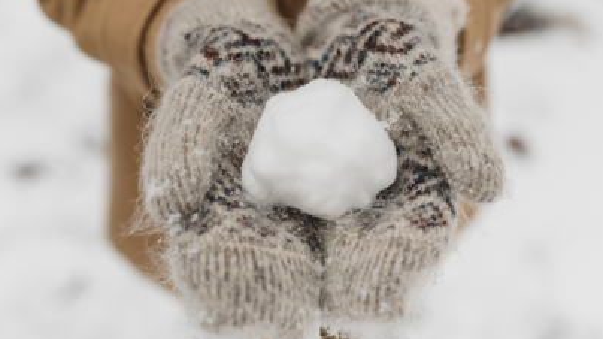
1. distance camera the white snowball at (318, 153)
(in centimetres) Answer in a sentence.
The white snowball at (318, 153) sits about 37.3cm away.
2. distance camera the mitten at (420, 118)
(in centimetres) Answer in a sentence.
The mitten at (420, 118) sits about 35.7cm away.
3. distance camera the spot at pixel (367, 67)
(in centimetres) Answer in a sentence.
The spot at pixel (367, 67) sits about 38.3cm away.
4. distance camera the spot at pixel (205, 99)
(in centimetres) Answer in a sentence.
The spot at pixel (205, 99) sits about 35.0cm away.
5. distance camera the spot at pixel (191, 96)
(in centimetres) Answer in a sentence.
The spot at pixel (191, 96) sits about 34.8cm away.
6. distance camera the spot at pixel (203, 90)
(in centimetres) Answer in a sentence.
The spot at pixel (203, 90) sits about 35.3cm away.
